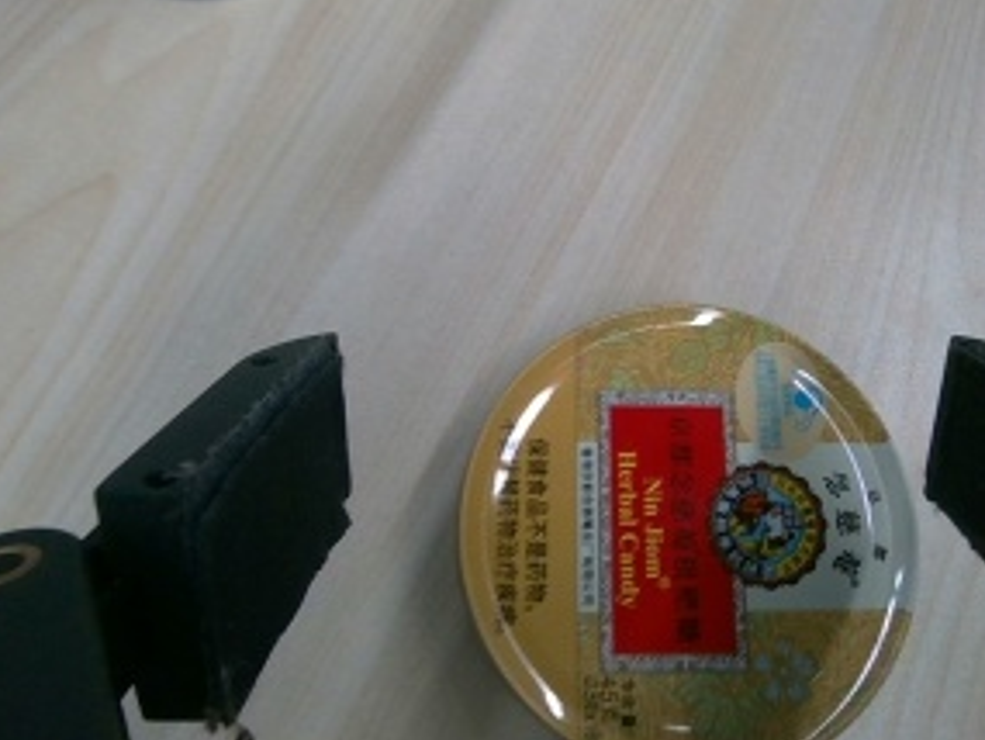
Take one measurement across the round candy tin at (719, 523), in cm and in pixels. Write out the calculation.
Actual span ≈ 6.8 cm
Opposite edges: (464, 519), (910, 526)
Span in pixels = √((910 - 464)² + (526 - 519)²) = 446 px
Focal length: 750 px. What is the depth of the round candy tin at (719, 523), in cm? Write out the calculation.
Depth = focal length · actual span / span in pixels = 750 · 6.8 / 446 = 11.4 cm
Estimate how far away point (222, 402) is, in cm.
7.6
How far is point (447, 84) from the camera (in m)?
0.161
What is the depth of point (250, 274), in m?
0.145
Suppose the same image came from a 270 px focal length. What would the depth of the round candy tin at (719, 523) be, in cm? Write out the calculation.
Depth = focal length · actual span / span in pixels = 270 · 6.8 / 446 = 4.1 cm
